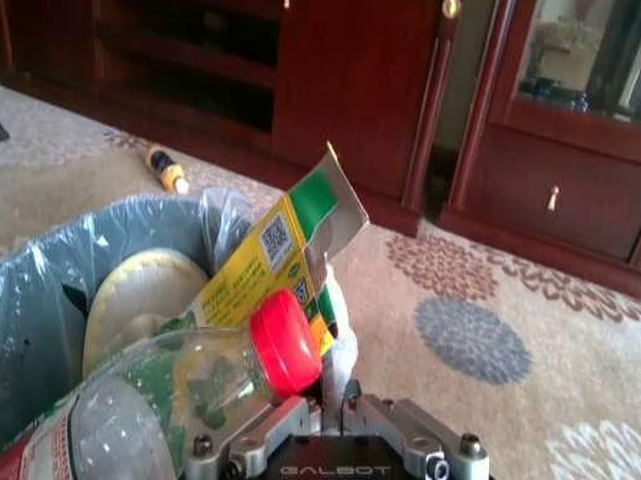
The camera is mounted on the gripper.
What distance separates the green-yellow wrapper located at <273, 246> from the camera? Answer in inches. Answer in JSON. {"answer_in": 8.6}
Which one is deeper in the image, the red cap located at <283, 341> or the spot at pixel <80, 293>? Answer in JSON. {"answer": "spot at pixel <80, 293>"}
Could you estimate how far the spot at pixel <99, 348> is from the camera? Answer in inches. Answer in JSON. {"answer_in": 9.9}
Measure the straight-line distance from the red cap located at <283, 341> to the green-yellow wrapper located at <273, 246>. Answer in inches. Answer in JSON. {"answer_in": 2.7}
